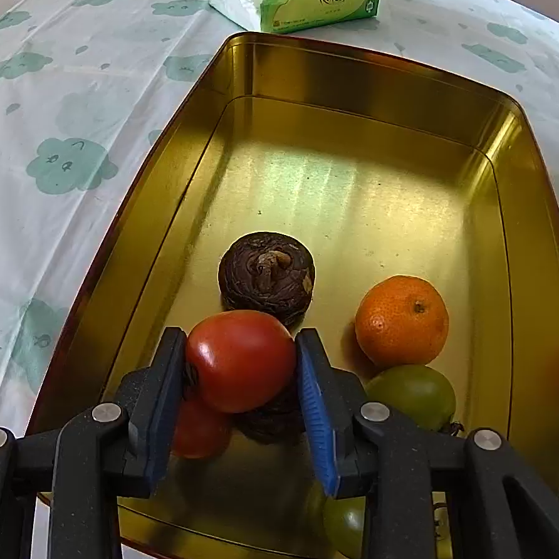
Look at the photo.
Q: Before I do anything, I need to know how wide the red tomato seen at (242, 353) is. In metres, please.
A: 0.029 metres
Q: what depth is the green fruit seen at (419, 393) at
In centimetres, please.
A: 11.0 centimetres
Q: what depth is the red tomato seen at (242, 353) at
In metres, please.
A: 0.104 metres
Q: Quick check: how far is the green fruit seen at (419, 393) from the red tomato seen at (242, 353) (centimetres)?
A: 6.2 centimetres
